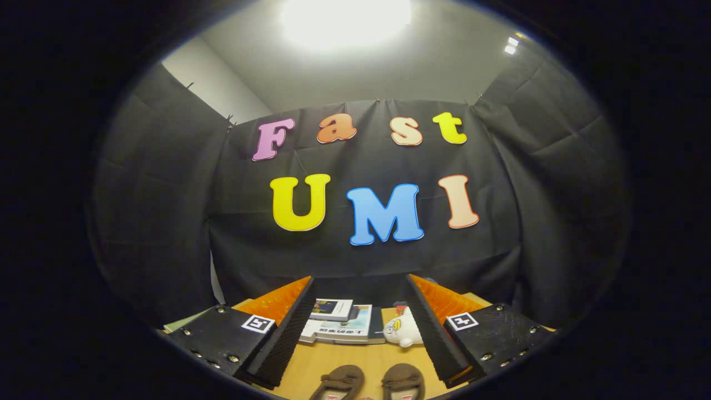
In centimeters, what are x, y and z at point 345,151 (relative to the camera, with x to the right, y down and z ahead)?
(-8.4, -34.5, 95.2)

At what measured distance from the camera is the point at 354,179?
0.914 meters

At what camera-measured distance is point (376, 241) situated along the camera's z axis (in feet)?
2.760

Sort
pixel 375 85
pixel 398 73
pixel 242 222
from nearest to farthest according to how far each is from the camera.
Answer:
pixel 242 222 < pixel 398 73 < pixel 375 85

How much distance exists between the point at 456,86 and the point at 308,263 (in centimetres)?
287.5

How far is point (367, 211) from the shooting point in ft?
2.846

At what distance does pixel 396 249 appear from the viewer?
82.3 cm

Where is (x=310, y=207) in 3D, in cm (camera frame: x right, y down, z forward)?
(-25.6, 0.3, 90.3)

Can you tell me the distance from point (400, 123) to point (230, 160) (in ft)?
3.723

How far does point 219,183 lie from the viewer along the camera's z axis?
93.0 cm

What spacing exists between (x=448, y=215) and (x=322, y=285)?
73.4 cm

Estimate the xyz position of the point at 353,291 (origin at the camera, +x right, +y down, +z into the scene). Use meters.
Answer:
(-0.036, 0.472, 0.796)

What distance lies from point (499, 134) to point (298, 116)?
1.278 metres

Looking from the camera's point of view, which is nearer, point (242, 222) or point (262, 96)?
point (242, 222)

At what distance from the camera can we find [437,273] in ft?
2.484

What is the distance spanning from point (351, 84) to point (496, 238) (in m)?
2.523

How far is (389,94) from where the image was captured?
2.067m

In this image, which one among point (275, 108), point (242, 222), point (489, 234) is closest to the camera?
point (489, 234)

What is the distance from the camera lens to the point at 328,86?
6.404ft

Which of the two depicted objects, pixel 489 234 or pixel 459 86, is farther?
pixel 459 86

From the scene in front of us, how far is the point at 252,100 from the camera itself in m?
1.757

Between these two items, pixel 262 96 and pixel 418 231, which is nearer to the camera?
pixel 418 231

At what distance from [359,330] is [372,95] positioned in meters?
2.801
